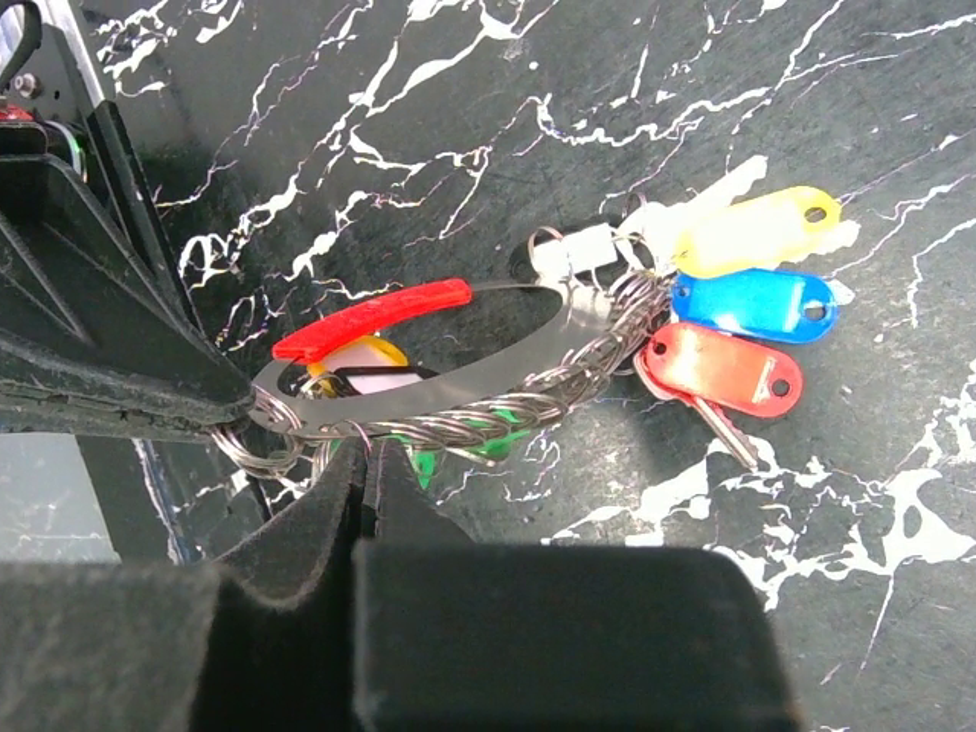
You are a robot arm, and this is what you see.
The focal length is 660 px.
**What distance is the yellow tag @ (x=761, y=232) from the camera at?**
206mm

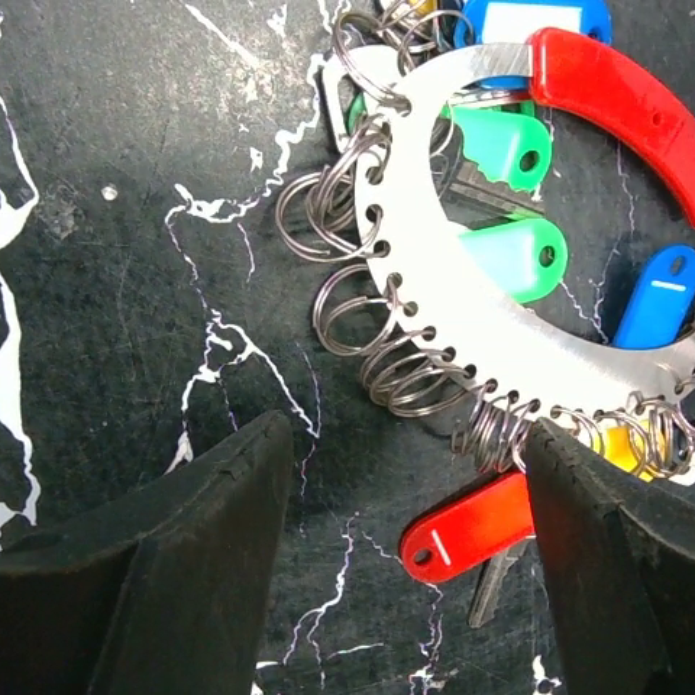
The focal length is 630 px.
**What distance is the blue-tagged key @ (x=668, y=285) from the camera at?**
177mm

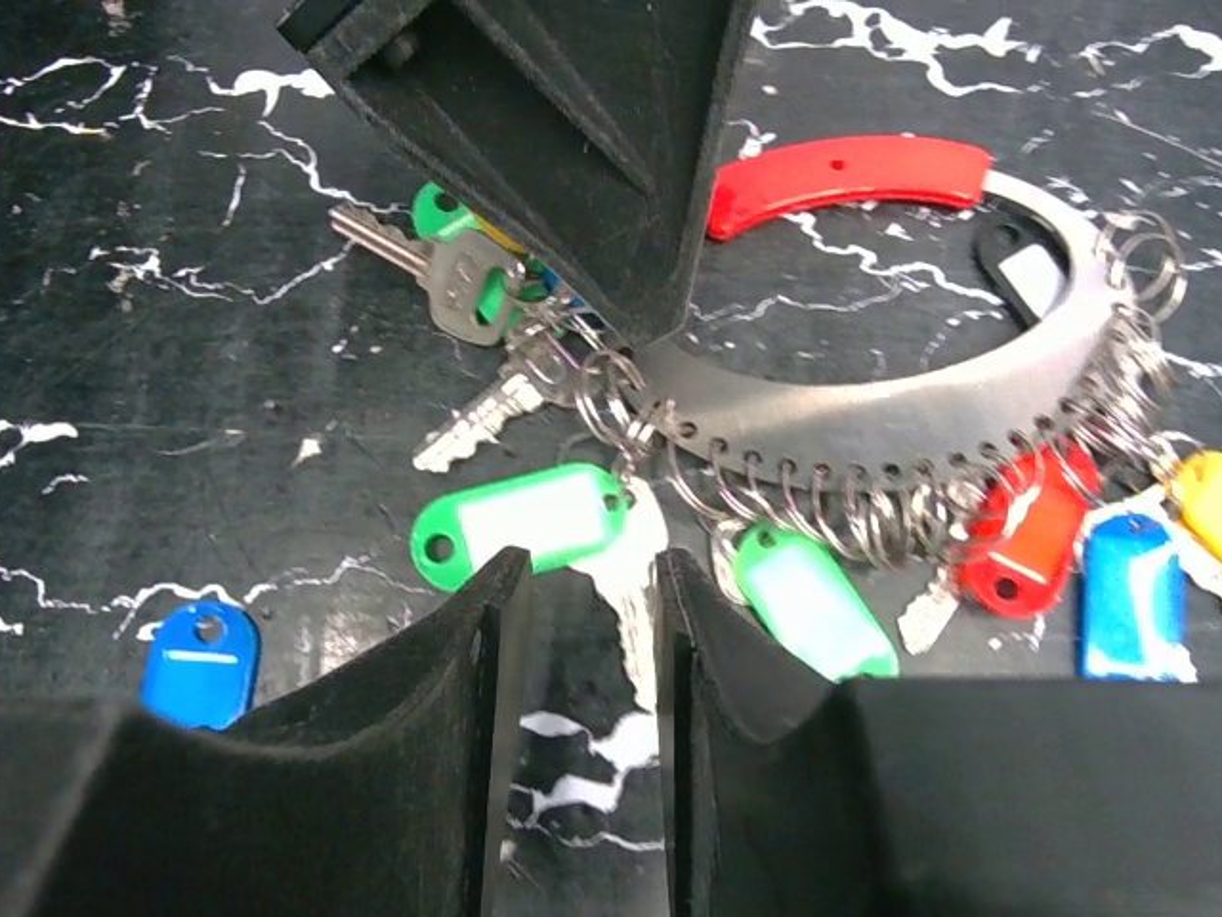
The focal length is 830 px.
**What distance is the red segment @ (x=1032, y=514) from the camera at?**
191mm

